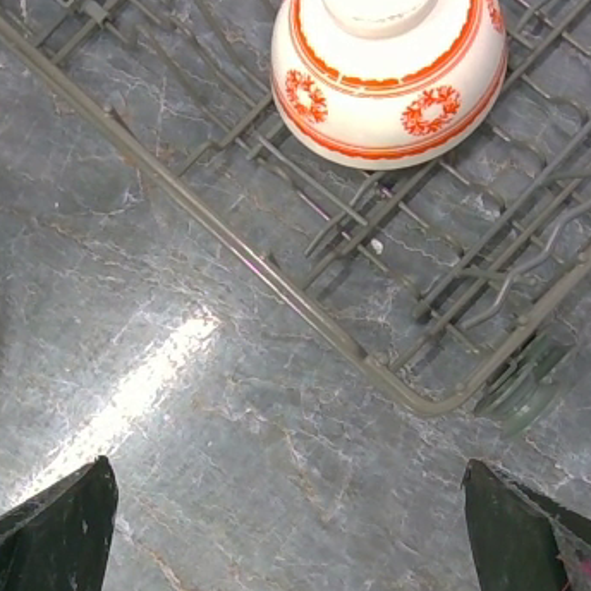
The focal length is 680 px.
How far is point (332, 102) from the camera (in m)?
0.294
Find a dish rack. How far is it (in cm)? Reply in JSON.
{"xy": [432, 270], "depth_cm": 32.8}
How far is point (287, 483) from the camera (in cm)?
32.6
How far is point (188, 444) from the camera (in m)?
0.333
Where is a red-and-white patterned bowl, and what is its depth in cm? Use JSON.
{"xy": [390, 60], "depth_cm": 27.8}
